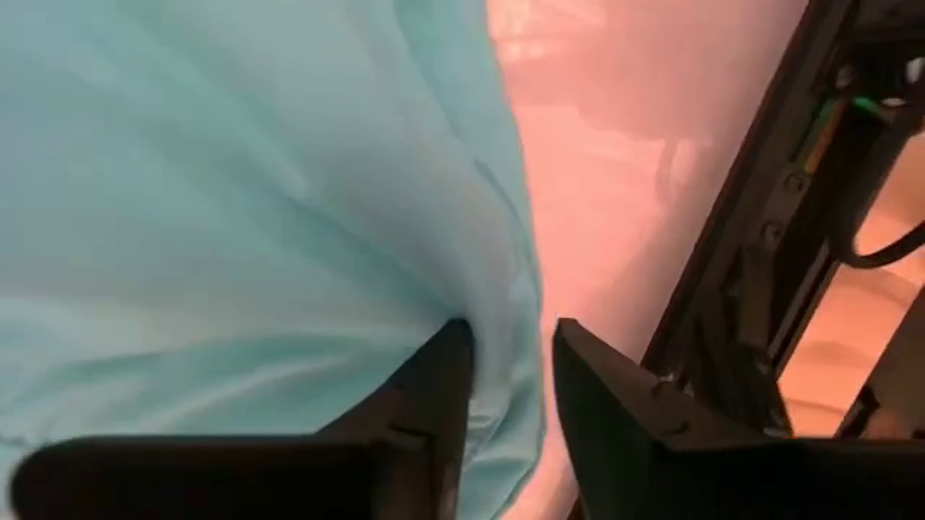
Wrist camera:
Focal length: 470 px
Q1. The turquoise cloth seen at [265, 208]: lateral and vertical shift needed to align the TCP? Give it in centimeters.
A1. 6.3 cm to the left and 2.6 cm up.

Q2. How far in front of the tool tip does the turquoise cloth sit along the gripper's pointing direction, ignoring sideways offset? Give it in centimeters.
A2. 2.2 cm.

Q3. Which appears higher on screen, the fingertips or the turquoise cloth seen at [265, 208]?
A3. The turquoise cloth seen at [265, 208].

